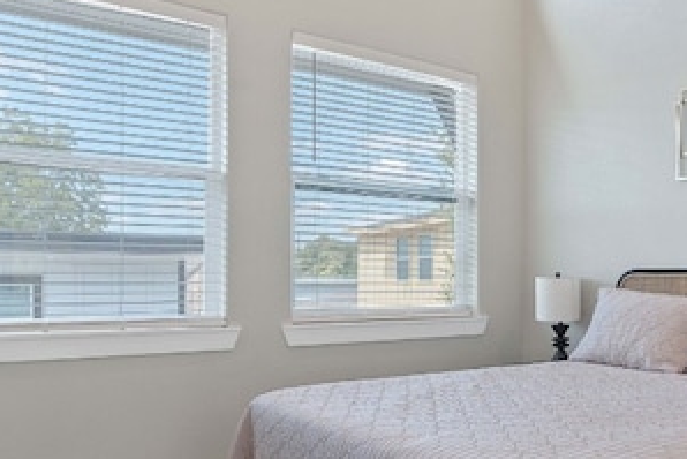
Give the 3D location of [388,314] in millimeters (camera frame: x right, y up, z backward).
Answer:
(249, -457, -3760)

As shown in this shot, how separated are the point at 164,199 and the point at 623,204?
2215mm

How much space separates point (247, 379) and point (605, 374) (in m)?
1.61

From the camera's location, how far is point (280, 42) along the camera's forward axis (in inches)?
139

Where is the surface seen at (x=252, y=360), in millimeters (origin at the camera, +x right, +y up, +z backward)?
(-404, -615, -3352)

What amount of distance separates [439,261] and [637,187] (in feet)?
3.79

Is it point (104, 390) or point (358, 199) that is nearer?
point (104, 390)

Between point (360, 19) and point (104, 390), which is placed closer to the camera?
point (104, 390)

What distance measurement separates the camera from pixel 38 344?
9.60ft

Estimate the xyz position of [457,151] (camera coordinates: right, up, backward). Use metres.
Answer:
(0.67, 0.44, -4.08)

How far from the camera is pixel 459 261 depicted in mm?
4071

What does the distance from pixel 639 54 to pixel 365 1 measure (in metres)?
1.41

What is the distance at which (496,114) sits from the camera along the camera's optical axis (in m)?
4.17

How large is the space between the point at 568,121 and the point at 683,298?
136 centimetres

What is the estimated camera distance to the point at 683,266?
3.19 metres

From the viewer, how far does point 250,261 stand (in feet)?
11.1

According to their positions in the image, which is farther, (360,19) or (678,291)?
(360,19)

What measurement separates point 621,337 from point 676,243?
608 mm

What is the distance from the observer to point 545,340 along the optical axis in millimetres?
4032

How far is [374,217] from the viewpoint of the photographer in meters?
3.80

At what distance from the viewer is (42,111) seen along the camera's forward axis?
3068 mm
